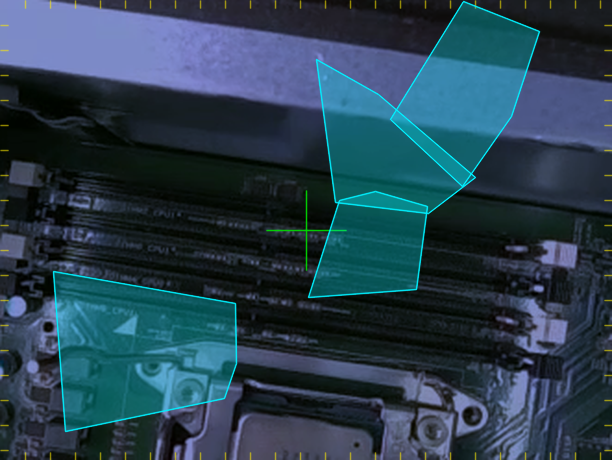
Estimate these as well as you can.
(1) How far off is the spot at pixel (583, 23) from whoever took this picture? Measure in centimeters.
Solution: Approx. 6.8 cm.
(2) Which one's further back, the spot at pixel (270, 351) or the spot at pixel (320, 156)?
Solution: The spot at pixel (270, 351).
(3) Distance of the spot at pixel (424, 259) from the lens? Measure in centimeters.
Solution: Approx. 21.6 cm.
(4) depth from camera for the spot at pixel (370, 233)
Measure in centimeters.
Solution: Approx. 21.6 cm.
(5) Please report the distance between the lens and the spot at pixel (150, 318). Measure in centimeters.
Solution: Approx. 21.3 cm.
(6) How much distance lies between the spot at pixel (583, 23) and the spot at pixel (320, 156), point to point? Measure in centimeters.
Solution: Approx. 12.0 cm.
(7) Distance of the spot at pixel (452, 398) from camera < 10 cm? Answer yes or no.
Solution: No.
